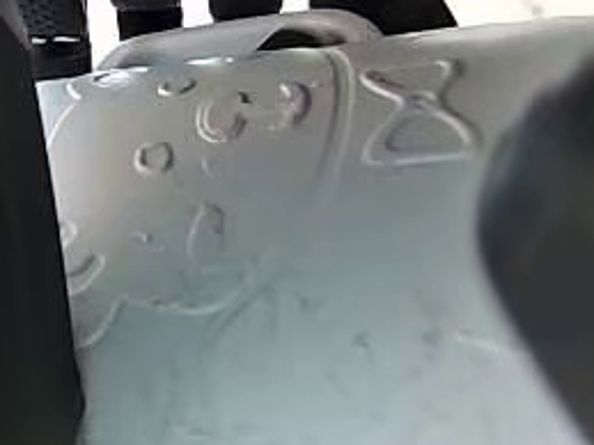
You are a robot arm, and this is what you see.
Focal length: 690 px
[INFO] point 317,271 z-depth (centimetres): 7.9
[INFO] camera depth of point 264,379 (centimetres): 7.7
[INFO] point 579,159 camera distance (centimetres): 7.1
